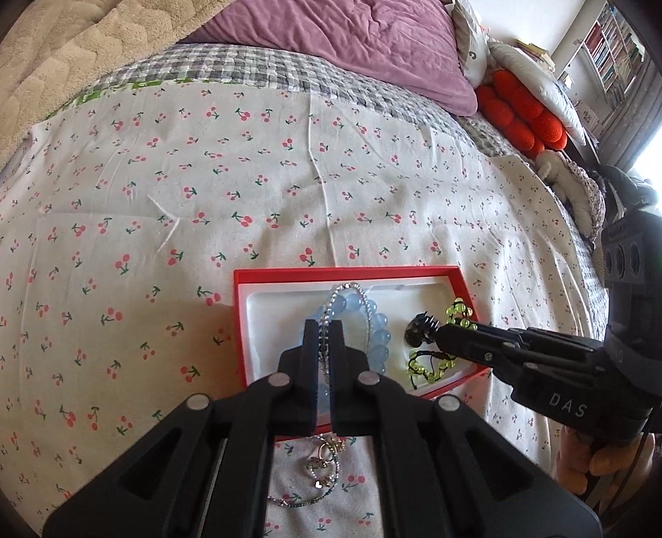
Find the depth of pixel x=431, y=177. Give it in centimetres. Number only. 35.7
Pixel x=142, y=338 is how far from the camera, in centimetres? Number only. 13.4
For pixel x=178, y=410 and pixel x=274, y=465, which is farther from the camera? pixel x=274, y=465
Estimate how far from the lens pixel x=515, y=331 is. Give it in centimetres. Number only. 13.9
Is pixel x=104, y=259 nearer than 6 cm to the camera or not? no
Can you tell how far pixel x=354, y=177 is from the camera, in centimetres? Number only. 28.2
